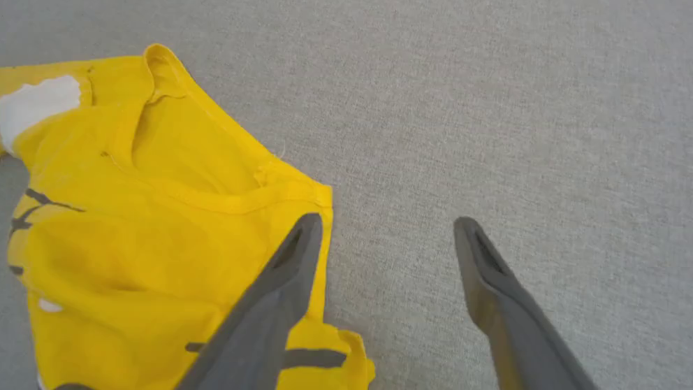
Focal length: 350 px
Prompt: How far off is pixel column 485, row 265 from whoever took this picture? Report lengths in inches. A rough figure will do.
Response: ~3 inches.

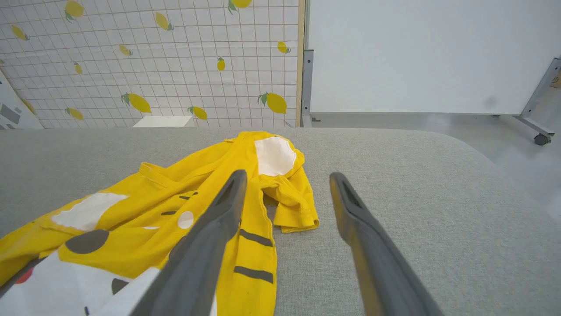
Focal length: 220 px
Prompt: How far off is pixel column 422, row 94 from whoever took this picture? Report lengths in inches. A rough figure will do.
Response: ~41 inches.

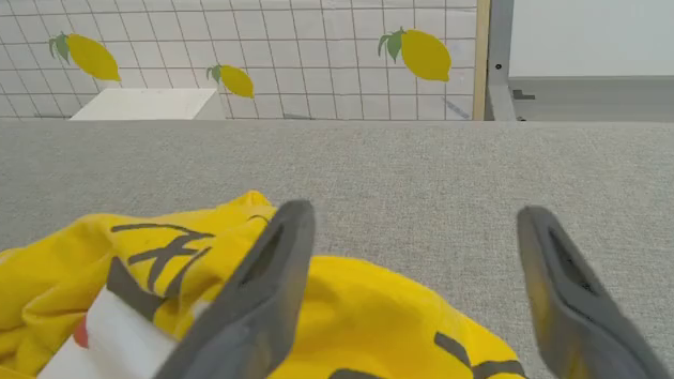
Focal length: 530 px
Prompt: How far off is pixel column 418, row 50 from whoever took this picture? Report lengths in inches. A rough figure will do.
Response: ~34 inches.

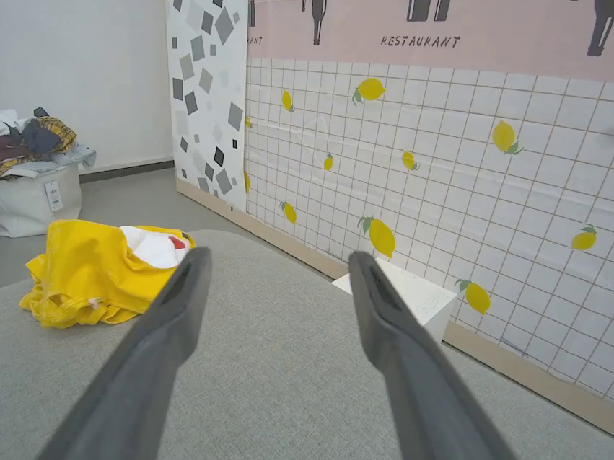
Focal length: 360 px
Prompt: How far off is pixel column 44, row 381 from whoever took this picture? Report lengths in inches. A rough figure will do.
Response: ~11 inches.

